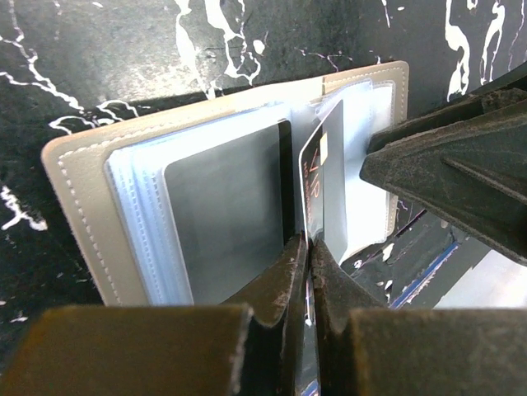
### Hit the card holder located at column 109, row 162 from its left side, as seen in the image: would it move toward the picture's middle?
[a] yes [b] no
a

### Scanning the gripper right-to-left across the camera view, does it line up with the wallet located at column 192, row 183 after or before crossing where it is now?
[a] after [b] before
a

